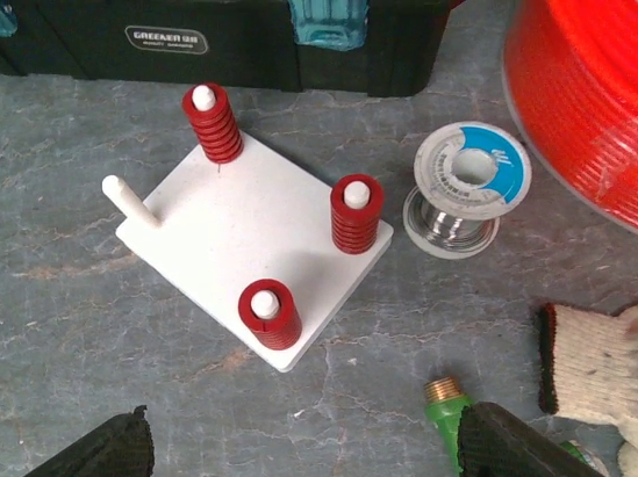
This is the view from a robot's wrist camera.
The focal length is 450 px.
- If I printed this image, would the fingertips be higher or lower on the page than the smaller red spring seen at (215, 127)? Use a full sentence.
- In the image, the fingertips appear lower than the smaller red spring seen at (215, 127).
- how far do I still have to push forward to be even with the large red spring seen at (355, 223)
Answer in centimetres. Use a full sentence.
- The approach-axis offset between the TCP and the large red spring seen at (355, 223) is 17.1 centimetres.
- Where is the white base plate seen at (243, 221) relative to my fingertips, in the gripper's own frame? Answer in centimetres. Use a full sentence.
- In the gripper frame, the offset from the fingertips to the white base plate seen at (243, 221) is 3.6 centimetres left, 3.5 centimetres down and 22.8 centimetres forward.
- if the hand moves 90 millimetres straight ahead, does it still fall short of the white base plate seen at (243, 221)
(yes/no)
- Yes
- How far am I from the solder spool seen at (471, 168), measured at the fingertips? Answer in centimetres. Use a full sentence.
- The gap from the gripper tips to the solder spool seen at (471, 168) is around 21.8 centimetres.
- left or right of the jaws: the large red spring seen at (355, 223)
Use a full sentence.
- Relative to the end effector, the large red spring seen at (355, 223) falls on the right.
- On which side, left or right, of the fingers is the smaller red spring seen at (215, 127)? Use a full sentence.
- For alignment with the smaller red spring seen at (215, 127), the direction of travel is left.
